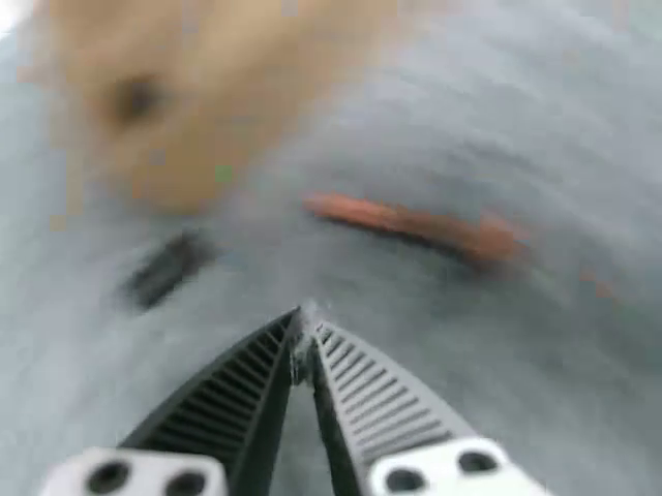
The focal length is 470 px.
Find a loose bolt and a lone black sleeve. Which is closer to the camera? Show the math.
Loose bolt: at (413, 222), depth ≈ 16.6 cm
Lone black sleeve: at (166, 271), depth ≈ 20.8 cm
Compare the depths: 16.6 < 20.8
Closer to the camera: loose bolt
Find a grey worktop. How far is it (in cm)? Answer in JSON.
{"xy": [580, 340], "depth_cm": 14.0}
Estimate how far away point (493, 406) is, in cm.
14.4
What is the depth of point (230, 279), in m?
0.20
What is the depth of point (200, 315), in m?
0.20
